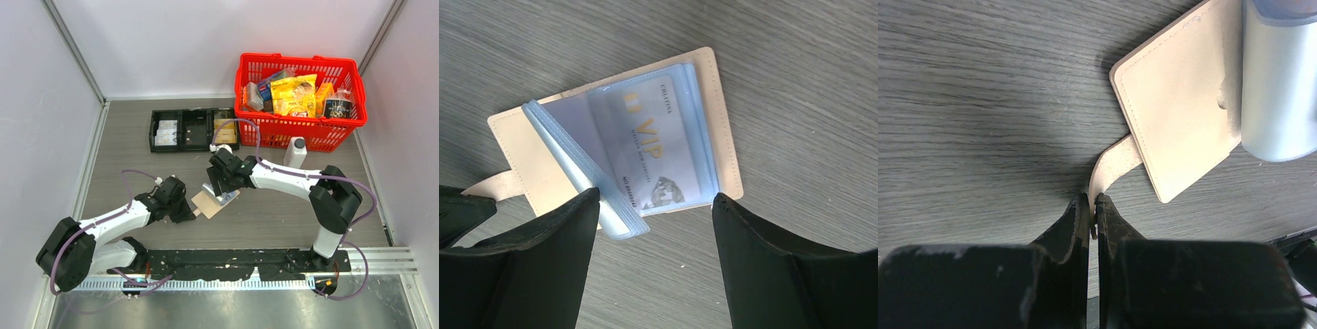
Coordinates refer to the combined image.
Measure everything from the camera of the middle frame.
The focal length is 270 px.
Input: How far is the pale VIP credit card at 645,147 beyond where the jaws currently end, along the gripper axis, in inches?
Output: 1.7 in
